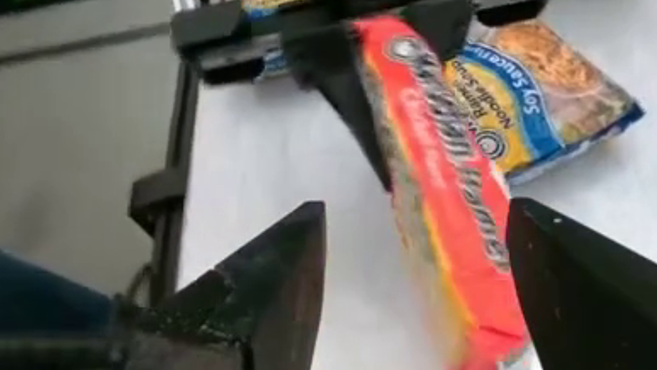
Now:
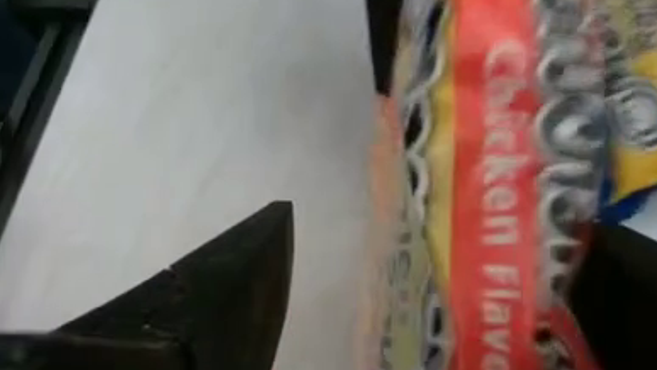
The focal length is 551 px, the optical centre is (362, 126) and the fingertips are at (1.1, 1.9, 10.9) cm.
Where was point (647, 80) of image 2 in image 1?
[487, 129]
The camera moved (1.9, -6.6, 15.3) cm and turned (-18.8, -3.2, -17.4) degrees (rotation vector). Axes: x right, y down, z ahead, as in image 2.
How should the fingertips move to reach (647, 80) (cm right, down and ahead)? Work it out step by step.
In image 1: (487, 129)
Lens distortion: small
Without the rotation = (487, 129) rotated by (18.8, 3.2, 17.4) degrees = (547, -11)
Parallax in x = 547 - 647 = -100 px
Pixels from centre = 547 - 362 = 185 px
Depth = (focal length * move right - pixels from centre * move ahead) / parallax = (551 * 1.9 - 185 * 15.3) / (-100) = (1046.9 - 2830.5) / (-100) = -1783.6 / (-100) = 17.8 cm
Right of the camera = (x - centre x) * depth / focal length = (647 - 362) * 17.8 / 551 = 9.2 cm
Down from the camera = (y - centre y) * depth / focal length = (80 - 126) * 17.8 / 551 = -1.5 cm
Offset = (right, down, depth) - fingertips = (9.2, -1.5, 17.8) - (1.1, 1.9, 10.9) = (8.1, -3.4, 6.9) cm
If I closed now, would that point be between the fingertips? no
